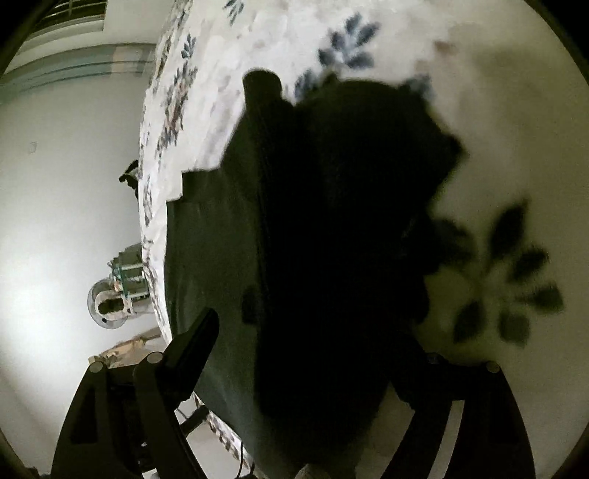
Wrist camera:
### Depth to the spot at pixel column 213, row 140, please.
A) 32 cm B) 50 cm C) 21 cm D) 76 cm
C

### If you stretched a string from the spot at pixel column 436, row 146 straight to the spot at pixel column 130, row 220, how long would it be?
A) 222 cm B) 134 cm C) 49 cm D) 81 cm
A

### How far from the camera would you say the spot at pixel column 311, row 120 is?
A) 3 cm B) 1 cm C) 5 cm D) 10 cm
D

### Compute the depth of the spot at pixel column 274, row 131 in camera coordinates.
A) 15 cm B) 7 cm C) 10 cm
C

### Is the spot at pixel column 130, row 220 more distant from the camera than 260 cm?
A) No B) Yes
A

### Say whether the spot at pixel column 142, row 90 is located less than 300 cm from the camera that shot this.
A) No B) Yes
B

### Camera distance of the spot at pixel column 436, row 146?
A) 14 cm B) 7 cm
B

### Any idea how far the spot at pixel column 213, row 140 is from the spot at pixel column 311, row 120?
A) 44 cm B) 31 cm C) 15 cm D) 22 cm
C

